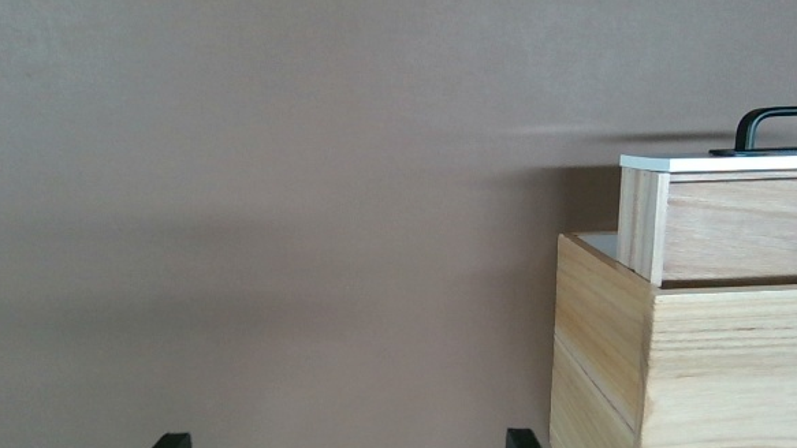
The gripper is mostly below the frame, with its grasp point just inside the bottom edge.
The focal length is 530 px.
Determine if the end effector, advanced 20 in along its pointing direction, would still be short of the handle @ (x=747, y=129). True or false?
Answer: False.
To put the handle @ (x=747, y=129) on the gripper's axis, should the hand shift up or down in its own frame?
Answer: Up.
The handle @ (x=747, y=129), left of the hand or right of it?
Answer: Right.
